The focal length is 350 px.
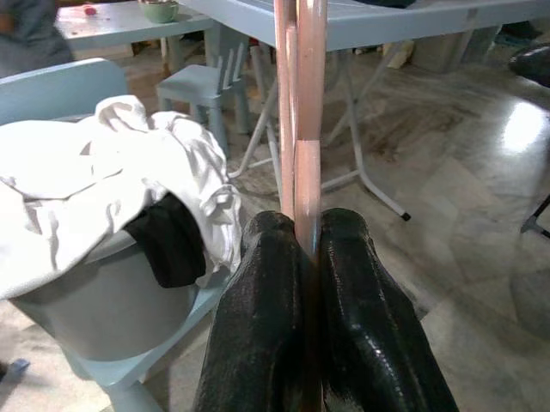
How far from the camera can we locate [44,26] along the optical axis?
0.91m

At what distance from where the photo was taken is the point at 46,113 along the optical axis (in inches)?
21.05

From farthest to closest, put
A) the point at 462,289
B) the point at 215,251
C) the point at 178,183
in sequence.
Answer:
the point at 462,289 > the point at 215,251 > the point at 178,183

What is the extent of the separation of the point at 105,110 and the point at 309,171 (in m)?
0.47

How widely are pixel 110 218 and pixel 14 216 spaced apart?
81 mm

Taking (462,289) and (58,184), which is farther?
(462,289)

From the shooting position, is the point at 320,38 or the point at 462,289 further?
the point at 462,289

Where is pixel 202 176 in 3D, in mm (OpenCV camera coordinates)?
(-87, -32, 395)

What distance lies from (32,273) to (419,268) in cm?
102.7

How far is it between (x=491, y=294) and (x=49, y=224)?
1.13 meters

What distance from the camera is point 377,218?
1.23 meters

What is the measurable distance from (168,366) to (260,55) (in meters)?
0.86

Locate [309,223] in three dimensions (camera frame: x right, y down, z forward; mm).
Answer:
(7, 4, 79)

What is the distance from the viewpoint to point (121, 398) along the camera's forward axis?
0.57 metres

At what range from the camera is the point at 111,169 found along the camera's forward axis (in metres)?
0.39

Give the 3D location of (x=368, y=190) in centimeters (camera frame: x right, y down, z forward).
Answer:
(34.5, -5.1, 134.2)

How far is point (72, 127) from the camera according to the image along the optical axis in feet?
1.61

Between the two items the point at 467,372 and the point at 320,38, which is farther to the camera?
the point at 467,372

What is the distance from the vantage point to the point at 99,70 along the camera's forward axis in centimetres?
58.4

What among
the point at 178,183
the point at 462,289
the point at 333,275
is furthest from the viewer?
the point at 462,289

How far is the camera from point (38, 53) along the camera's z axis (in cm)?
91.4

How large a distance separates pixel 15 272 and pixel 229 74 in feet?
3.72

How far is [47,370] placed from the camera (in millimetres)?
806
